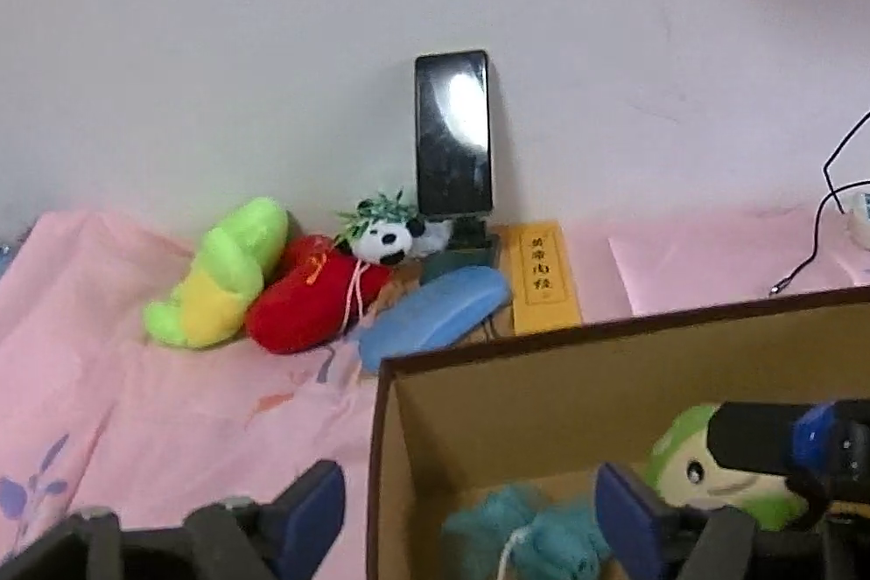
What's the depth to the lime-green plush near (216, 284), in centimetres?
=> Roughly 52.4 centimetres
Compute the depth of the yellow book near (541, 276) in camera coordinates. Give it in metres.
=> Roughly 0.586 metres
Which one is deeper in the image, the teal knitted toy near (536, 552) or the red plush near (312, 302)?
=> The red plush
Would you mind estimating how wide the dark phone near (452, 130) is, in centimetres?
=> Roughly 7.0 centimetres
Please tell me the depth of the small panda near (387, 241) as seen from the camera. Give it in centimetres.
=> Roughly 57.5 centimetres
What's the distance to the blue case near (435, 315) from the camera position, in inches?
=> Roughly 19.3 inches
